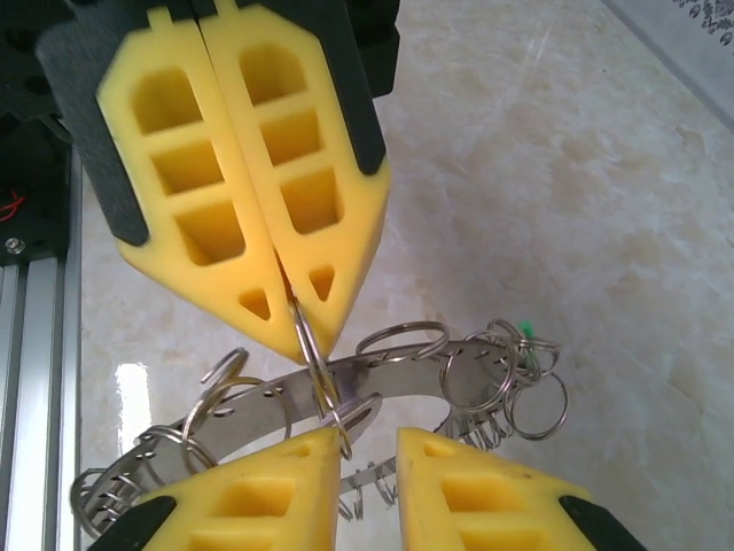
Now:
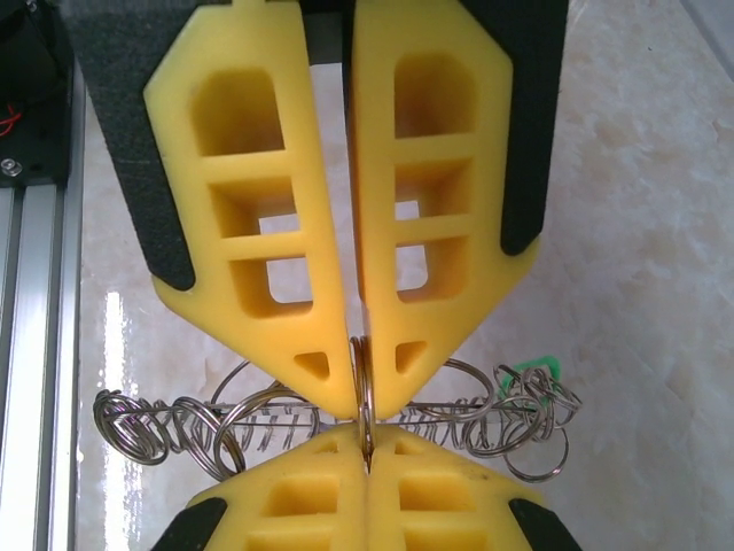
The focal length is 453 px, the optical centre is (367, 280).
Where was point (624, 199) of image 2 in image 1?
[599, 208]
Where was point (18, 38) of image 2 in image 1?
[20, 132]
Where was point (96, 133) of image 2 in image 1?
[93, 207]
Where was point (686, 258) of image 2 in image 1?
[670, 257]
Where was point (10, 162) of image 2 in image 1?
[14, 241]
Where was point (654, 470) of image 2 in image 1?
[670, 472]
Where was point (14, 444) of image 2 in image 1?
[19, 509]
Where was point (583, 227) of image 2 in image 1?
[562, 239]
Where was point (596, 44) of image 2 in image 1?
[553, 72]
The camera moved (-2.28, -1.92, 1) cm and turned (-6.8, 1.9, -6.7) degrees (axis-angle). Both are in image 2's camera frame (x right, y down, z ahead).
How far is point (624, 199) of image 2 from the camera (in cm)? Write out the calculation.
In image 1: (599, 208)
Lens distortion: small
Corrected for the turn = (599, 208) rotated by (6.8, -1.9, 6.7) degrees = (595, 181)
Disparity in x = 595 - 624 = -29 px
Pixels from centre = 595 - 367 = 228 px
Depth = (focal length * move right - pixels from centre * move ahead) / disparity = (453 * (-2.28) - 228 * 1) / (-29) = (-1032.84 - 228) / (-29) = -1260.84 / (-29) = 43.5 cm
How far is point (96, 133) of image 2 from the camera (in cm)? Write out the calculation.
In image 1: (93, 207)
Lens distortion: small
Corrected for the turn = (93, 207) rotated by (6.8, -1.9, 6.7) degrees = (77, 114)
Disparity in x = 77 - 96 = -19 px
Pixels from centre = 77 - 367 = -290 px
Depth = (focal length * move right - pixels from centre * move ahead) / disparity = (453 * (-2.28) - (-290) * 1) / (-19) = (-1032.84 - (-290)) / (-19) = -742.84 / (-19) = 39.1 cm
